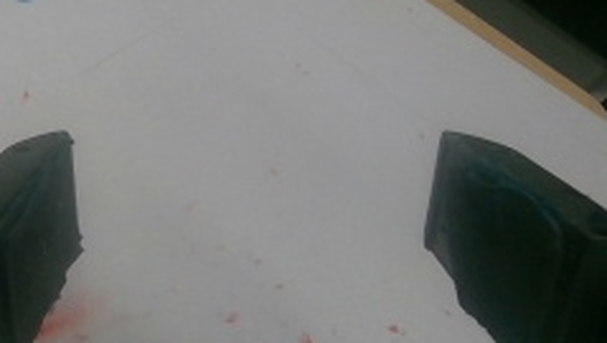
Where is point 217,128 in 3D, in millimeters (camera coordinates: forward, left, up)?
(226, 36, 18)

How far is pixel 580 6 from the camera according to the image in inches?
60.44

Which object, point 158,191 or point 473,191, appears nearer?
point 473,191

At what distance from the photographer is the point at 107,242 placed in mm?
168

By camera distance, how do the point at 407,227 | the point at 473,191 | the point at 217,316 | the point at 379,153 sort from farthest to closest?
the point at 379,153 → the point at 407,227 → the point at 217,316 → the point at 473,191

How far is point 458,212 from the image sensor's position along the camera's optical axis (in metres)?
0.095

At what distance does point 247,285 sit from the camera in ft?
0.608

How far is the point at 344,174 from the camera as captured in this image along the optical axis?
0.249 meters

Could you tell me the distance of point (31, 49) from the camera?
0.660 ft

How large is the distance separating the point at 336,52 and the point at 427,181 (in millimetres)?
90

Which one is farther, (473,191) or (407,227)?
(407,227)

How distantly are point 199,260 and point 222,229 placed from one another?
17 mm

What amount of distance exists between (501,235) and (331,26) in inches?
10.32

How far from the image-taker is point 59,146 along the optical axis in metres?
0.087

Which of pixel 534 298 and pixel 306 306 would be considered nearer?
pixel 534 298

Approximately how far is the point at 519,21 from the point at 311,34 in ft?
4.773

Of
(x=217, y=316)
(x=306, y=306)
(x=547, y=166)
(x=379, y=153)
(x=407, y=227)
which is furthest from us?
(x=547, y=166)

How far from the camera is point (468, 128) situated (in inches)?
13.12

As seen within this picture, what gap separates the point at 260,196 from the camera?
214 millimetres

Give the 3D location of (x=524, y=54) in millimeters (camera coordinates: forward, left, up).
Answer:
(495, -182, 99)

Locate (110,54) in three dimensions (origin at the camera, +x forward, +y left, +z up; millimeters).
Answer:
(222, 81, 49)

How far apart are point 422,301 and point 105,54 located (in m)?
0.161

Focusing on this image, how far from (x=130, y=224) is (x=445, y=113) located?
0.213 meters
